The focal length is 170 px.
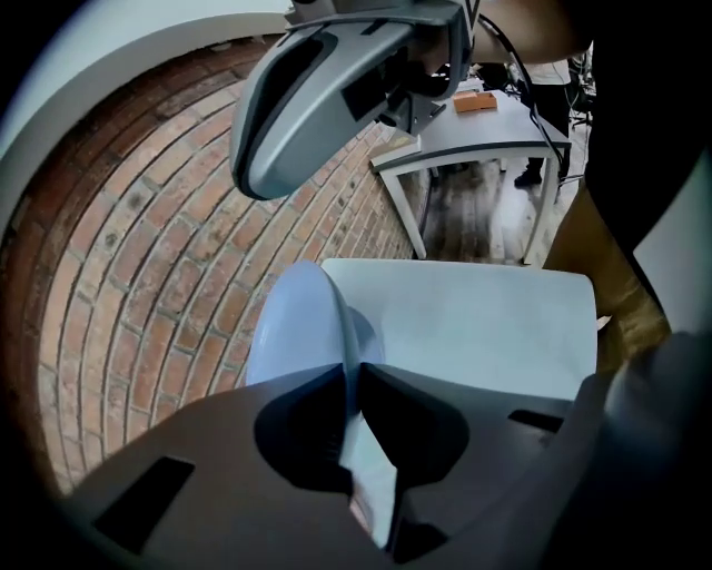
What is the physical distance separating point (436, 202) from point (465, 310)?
1.655 m

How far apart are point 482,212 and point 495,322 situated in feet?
4.863

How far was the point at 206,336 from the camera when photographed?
30.1cm

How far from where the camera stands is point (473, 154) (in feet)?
1.563

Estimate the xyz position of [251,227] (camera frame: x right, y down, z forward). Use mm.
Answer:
(-257, -140, 372)

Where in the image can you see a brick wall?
(146, 246)

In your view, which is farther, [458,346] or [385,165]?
[385,165]

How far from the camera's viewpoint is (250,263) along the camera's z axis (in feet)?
1.246

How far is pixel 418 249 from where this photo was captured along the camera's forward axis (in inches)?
47.38

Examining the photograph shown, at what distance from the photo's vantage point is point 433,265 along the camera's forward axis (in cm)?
32.0

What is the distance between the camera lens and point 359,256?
727 millimetres

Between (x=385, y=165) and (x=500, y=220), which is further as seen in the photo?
(x=500, y=220)

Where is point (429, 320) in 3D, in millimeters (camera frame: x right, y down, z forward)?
(129, 63, 274)

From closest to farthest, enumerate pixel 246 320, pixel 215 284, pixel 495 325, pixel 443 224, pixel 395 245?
pixel 495 325 < pixel 215 284 < pixel 246 320 < pixel 395 245 < pixel 443 224

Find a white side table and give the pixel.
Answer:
(478,135)

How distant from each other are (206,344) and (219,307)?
3.64 inches

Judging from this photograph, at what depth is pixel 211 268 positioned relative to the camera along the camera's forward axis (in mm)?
309

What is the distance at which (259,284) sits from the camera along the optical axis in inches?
15.87

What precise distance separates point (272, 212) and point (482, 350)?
1.785 feet
